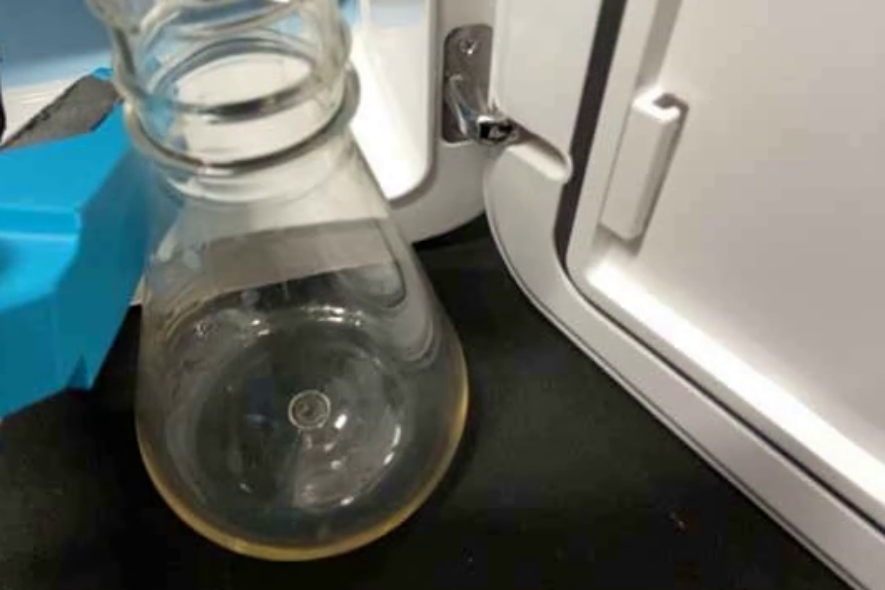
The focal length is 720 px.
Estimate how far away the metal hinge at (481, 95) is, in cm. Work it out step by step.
Physical size ≈ 2.8 cm
Opposite edges: (481, 25), (481, 142)
Size in the image = 142 − 25 = 117 px
Distance = focal length × physical size ÷ size in the image = 720 × 2.8 ÷ 117 = 17.2 cm
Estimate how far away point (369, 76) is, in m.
0.232
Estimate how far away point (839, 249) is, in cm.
13.1
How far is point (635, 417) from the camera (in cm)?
18.7
